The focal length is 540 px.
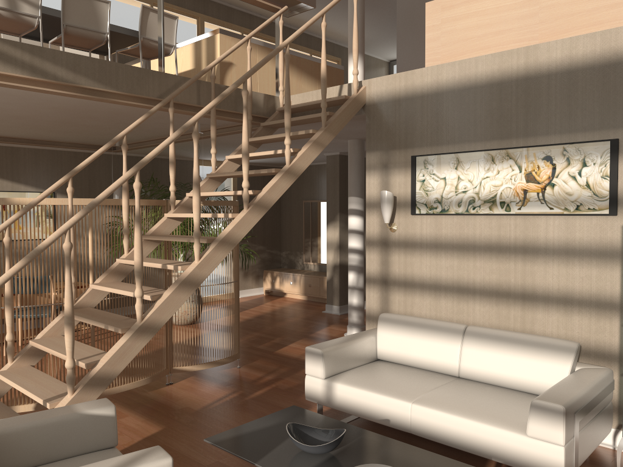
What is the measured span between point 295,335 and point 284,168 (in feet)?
10.2

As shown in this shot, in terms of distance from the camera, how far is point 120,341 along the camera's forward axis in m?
3.17

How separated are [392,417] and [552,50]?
106 inches

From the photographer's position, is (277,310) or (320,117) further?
(277,310)

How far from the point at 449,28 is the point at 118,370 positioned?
3.59 meters

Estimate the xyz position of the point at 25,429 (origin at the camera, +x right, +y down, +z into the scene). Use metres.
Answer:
(-1.29, 0.89, 2.44)

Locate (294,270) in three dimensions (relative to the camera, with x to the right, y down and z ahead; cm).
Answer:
(-31, 67, 986)

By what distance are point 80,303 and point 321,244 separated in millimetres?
6060

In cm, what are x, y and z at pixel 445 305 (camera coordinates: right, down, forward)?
(107, 58, 432)

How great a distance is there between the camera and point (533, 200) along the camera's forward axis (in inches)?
150

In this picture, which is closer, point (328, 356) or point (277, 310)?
point (328, 356)

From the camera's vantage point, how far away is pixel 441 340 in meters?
3.82

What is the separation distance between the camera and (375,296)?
188 inches

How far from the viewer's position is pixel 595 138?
353cm

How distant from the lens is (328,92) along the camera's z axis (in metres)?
5.07

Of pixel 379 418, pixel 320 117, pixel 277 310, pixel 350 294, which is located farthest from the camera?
pixel 277 310

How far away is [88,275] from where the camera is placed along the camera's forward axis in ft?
25.0

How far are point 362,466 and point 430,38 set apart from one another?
11.4 ft

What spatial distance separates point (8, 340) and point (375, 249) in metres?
2.89

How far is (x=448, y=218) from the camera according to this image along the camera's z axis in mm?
4274

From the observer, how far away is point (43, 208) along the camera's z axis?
23.4 ft

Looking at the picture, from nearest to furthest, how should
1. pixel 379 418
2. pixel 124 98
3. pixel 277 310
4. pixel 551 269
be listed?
pixel 379 418
pixel 551 269
pixel 124 98
pixel 277 310
